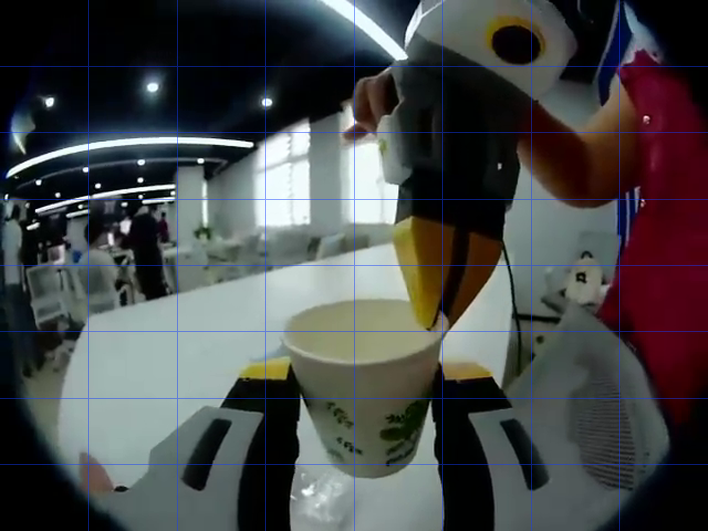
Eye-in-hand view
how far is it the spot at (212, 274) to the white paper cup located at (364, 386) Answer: That's roughly 3.293 m.
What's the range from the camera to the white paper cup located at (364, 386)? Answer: It's about 0.064 m away.
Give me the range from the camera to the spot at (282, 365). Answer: About 0.093 m from the camera.
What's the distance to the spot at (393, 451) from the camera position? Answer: About 0.076 m.
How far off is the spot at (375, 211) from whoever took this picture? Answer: I'd say 2.842 m.
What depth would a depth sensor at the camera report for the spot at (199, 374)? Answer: The depth is 0.343 m.
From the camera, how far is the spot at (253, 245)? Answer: 2.740 m from the camera.
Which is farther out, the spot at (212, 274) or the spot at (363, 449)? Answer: My answer is the spot at (212, 274).
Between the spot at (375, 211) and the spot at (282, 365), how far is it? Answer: Close to 2.824 m.
